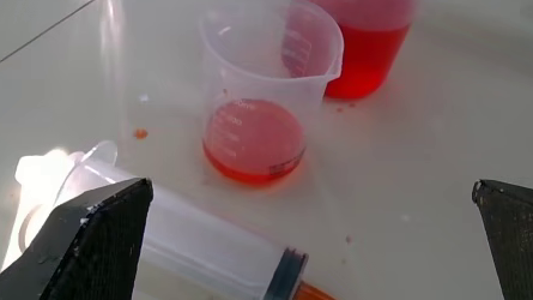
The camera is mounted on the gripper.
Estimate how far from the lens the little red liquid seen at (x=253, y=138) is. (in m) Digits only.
0.263
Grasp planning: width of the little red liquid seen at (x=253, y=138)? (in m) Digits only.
0.060
